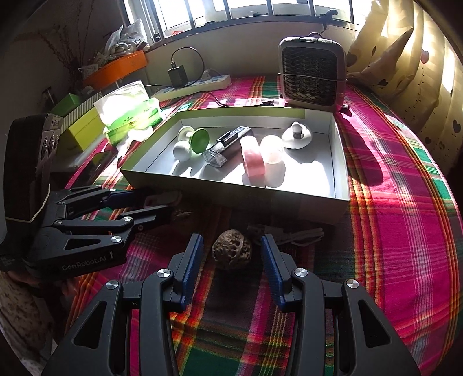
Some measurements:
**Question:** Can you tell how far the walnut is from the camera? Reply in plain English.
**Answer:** The scene depth at the walnut is 11.5 centimeters.

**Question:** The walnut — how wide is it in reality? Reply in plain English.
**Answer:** A grasp on the walnut requires a jaw opening of about 2.8 centimeters.

